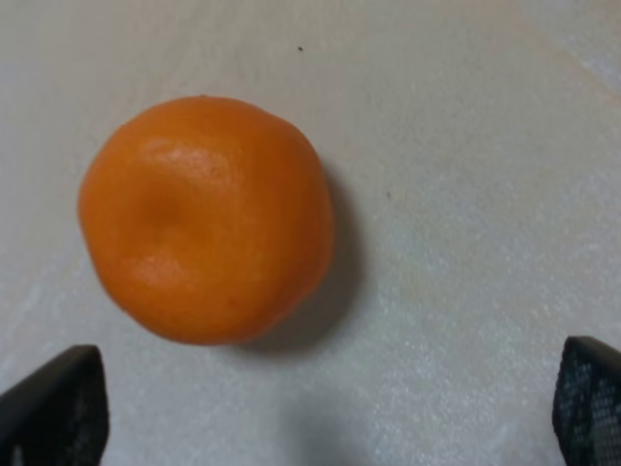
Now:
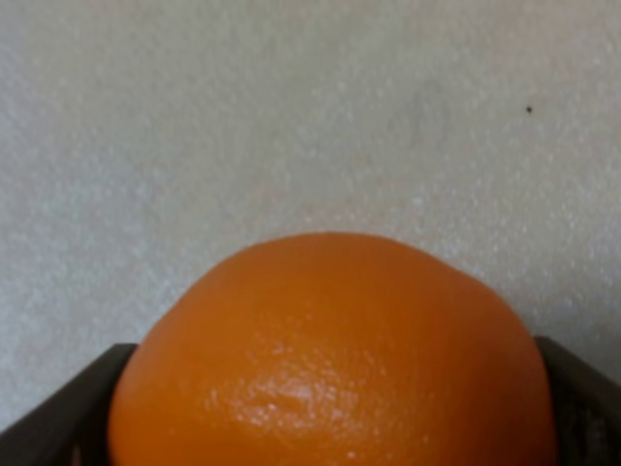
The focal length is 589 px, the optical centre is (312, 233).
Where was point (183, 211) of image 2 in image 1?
[111, 132]
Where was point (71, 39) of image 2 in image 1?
[41, 36]
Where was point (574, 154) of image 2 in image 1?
[329, 72]
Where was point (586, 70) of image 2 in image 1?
[326, 23]
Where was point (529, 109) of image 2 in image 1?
[300, 48]
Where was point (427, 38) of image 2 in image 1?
[239, 14]
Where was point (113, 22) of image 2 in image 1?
[64, 24]
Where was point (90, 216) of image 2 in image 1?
[55, 142]
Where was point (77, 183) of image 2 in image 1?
[46, 122]
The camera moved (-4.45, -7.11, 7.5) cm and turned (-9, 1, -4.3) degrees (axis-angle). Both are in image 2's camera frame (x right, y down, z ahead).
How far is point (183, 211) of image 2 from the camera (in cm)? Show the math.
Match in image 1: (111, 132)
Lens distortion: small
Corrected for the turn = (111, 132) rotated by (9, -1, 4.3) degrees = (103, 16)
Shift in y = 16 - 211 = -195 px
Pixels from centre = 16 - 233 = -217 px
Depth = (focal length * move down - pixels from centre * move ahead) / shift = (589 * (-7.11) - (-217) * 7.5) / (-195) = (-4187.79 - (-1627.5)) / (-195) = -2560.29 / (-195) = 13.1 cm
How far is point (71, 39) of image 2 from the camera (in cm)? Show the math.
Match in image 1: (41, 36)
Lens distortion: small
Corrected for the turn = (41, 36) rotated by (9, -1, 4.3) degrees = (29, -98)
Shift in y = -98 - 39 = -137 px
Pixels from centre = -98 - 233 = -331 px
Depth = (focal length * move down - pixels from centre * move ahead) / shift = (589 * (-7.11) - (-331) * 7.5) / (-137) = (-4187.79 - (-2482.5)) / (-137) = -1705.29 / (-137) = 12.4 cm
